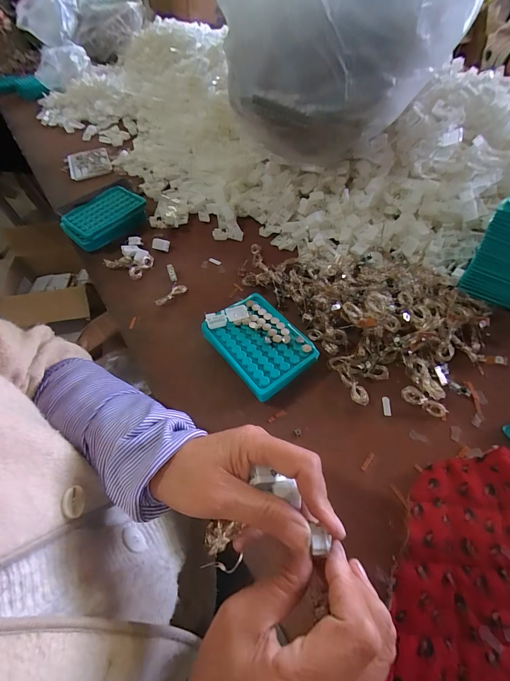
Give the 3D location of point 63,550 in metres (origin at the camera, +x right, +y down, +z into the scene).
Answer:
(-0.138, 0.151, 0.214)

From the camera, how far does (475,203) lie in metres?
0.47

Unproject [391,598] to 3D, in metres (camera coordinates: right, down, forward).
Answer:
(0.116, 0.219, 0.252)

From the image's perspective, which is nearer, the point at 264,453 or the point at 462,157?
the point at 264,453

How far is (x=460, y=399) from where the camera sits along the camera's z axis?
356mm

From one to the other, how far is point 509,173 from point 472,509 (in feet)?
1.75

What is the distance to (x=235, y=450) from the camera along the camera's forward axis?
0.21 m

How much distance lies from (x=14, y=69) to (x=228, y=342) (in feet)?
6.17

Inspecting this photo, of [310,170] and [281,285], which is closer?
[281,285]

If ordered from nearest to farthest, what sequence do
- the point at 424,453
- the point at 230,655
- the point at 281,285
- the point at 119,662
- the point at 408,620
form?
1. the point at 230,655
2. the point at 119,662
3. the point at 408,620
4. the point at 424,453
5. the point at 281,285

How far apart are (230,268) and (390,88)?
0.35m

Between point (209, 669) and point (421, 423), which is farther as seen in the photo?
point (421, 423)

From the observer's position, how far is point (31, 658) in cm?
16.1

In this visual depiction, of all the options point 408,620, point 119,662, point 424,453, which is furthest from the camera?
point 424,453

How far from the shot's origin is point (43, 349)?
1.032ft

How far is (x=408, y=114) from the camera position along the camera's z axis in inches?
19.69

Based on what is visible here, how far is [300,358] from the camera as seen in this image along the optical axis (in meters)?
0.37

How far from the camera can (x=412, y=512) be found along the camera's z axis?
28.4 cm

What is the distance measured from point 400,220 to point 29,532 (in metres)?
0.61

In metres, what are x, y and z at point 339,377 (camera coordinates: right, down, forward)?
(0.107, 0.047, 0.375)

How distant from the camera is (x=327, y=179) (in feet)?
1.80

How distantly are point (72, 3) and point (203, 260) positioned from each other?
5.211ft

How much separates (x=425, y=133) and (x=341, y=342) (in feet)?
1.32
